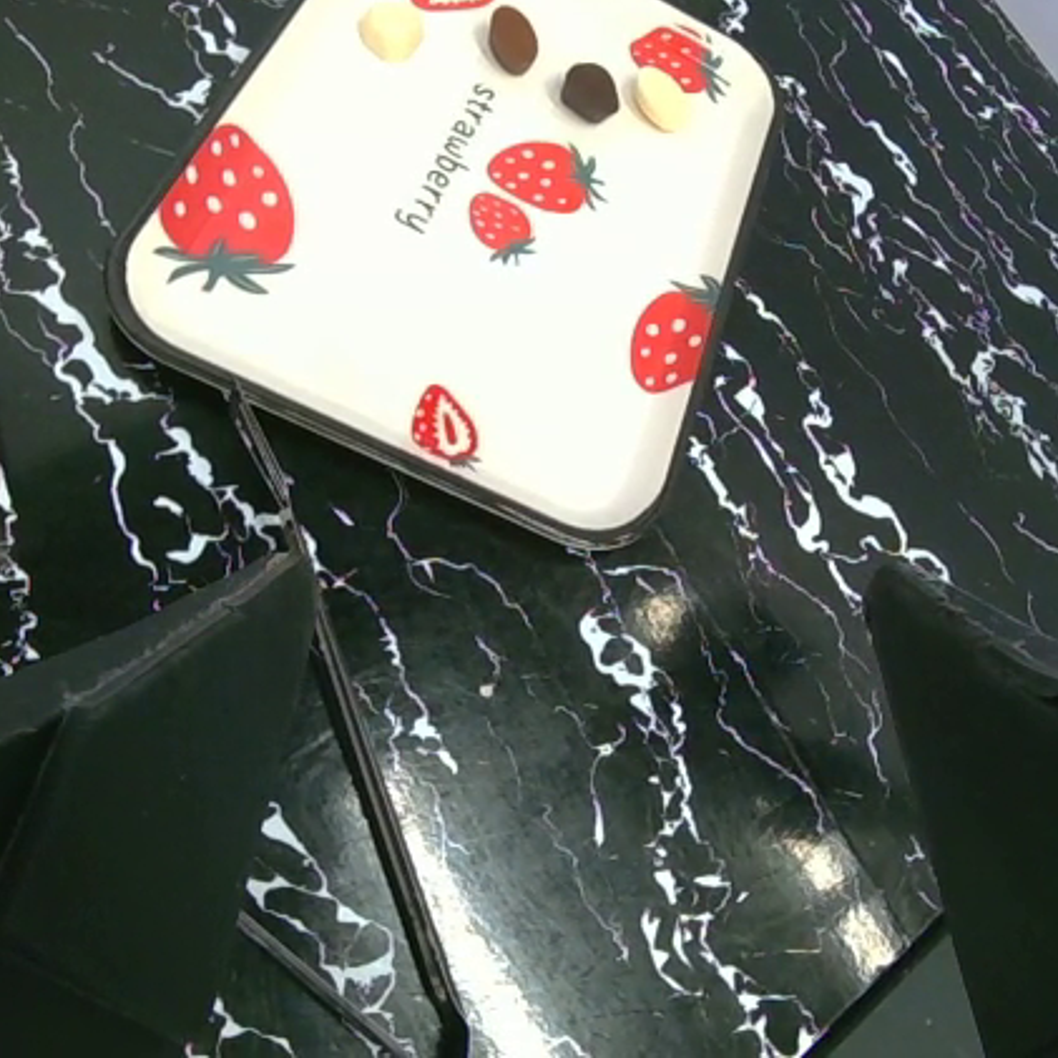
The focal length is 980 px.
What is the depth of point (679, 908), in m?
0.408
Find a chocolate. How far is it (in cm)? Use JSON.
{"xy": [513, 41], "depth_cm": 53.5}
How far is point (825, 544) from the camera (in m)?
0.505
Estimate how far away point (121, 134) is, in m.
0.447
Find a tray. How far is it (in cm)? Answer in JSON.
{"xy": [518, 368], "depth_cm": 47.3}
